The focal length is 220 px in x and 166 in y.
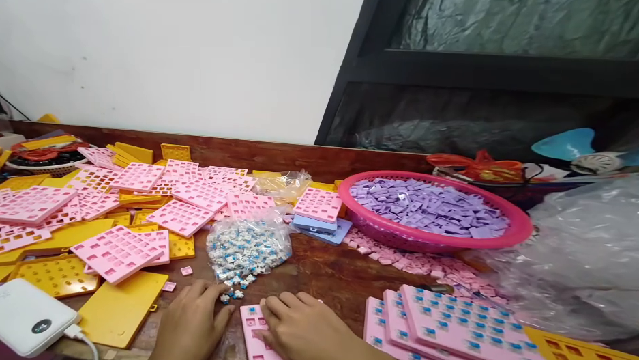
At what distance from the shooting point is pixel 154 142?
2.120 ft

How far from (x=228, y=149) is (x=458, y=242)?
2.125 feet

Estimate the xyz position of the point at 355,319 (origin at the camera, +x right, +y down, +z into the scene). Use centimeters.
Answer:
(6.2, 30.2, 36.1)

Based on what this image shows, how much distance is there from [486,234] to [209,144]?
2.416 ft

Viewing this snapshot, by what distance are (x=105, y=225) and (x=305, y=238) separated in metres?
0.472

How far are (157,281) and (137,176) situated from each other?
386mm

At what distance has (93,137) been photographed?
0.592 m

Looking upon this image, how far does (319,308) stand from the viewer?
27.2cm

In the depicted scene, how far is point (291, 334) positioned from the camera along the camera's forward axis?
22.5cm

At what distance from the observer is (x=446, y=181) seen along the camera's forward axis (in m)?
0.752

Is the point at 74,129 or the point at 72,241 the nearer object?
the point at 72,241

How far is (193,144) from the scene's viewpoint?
669 millimetres

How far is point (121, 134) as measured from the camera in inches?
24.19

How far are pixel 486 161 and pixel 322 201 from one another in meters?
0.533

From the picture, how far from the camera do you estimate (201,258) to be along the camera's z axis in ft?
1.214

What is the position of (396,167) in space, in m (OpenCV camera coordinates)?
(0.218, -0.045, 0.817)

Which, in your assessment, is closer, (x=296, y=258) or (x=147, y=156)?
(x=296, y=258)

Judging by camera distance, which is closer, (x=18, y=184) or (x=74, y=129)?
(x=18, y=184)

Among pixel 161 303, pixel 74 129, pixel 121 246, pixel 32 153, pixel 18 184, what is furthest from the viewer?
pixel 74 129

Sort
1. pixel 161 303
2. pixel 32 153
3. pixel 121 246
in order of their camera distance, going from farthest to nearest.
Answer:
pixel 32 153 → pixel 121 246 → pixel 161 303

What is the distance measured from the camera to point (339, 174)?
85.8 centimetres

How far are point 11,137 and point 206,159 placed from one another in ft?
2.196

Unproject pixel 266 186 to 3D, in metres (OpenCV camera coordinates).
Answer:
(-0.154, 0.022, 0.653)
